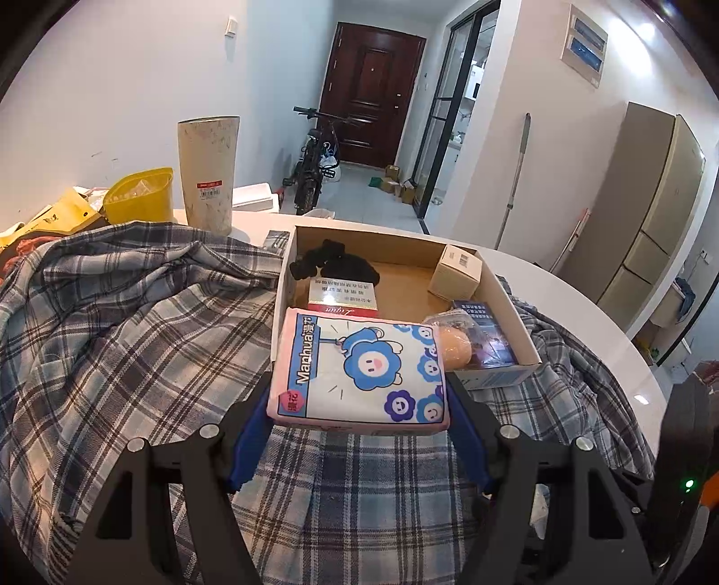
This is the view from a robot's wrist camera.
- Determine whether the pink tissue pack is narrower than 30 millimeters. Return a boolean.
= False
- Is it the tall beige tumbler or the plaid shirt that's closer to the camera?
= plaid shirt
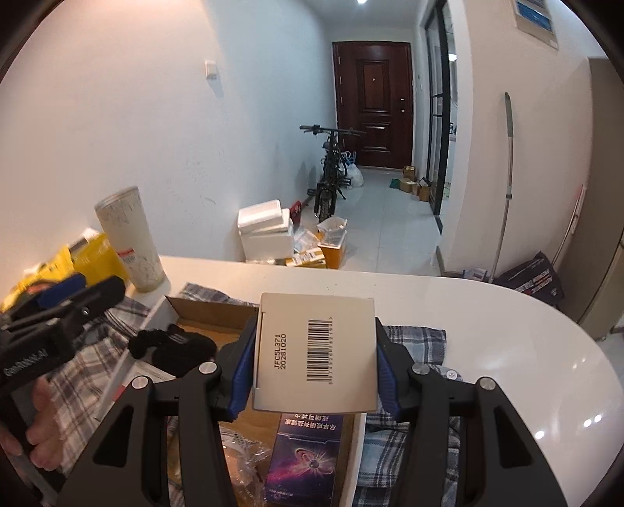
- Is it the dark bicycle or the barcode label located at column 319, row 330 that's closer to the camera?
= barcode label
